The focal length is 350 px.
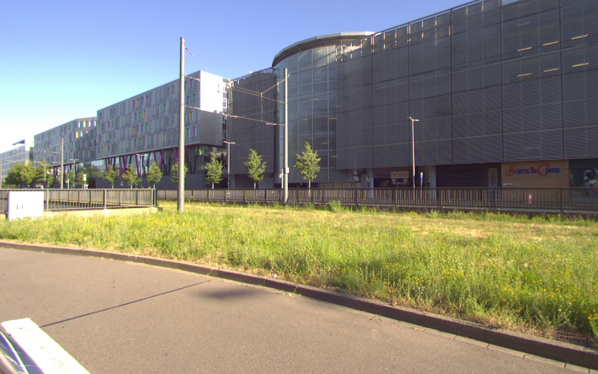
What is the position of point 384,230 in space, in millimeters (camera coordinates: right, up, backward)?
(2697, -1319, -11120)

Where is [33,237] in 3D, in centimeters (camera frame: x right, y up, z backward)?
(-746, -137, -970)

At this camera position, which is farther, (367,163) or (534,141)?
(367,163)

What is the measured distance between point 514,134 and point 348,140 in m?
22.4

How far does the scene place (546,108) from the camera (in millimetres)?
37104

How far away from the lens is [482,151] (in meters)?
40.8

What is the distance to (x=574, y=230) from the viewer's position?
12000mm

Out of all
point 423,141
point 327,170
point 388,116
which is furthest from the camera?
point 327,170

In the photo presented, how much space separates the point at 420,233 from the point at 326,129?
148 feet

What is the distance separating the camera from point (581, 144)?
35166 millimetres

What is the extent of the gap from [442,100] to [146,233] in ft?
138

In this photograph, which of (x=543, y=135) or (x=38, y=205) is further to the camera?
(x=543, y=135)

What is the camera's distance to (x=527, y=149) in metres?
38.0

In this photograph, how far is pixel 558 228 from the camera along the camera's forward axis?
42.2 feet

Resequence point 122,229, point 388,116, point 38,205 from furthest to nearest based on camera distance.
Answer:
point 388,116, point 38,205, point 122,229

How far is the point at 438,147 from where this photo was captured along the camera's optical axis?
45038mm

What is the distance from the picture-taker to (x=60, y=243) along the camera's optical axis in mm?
8802

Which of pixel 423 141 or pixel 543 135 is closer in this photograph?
pixel 543 135

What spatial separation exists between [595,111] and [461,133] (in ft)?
40.0

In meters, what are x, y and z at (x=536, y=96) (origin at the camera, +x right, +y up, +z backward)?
(25.48, 9.40, -37.83)

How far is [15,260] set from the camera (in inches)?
292

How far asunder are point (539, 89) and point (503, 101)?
135 inches

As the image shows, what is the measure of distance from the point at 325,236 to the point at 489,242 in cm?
402
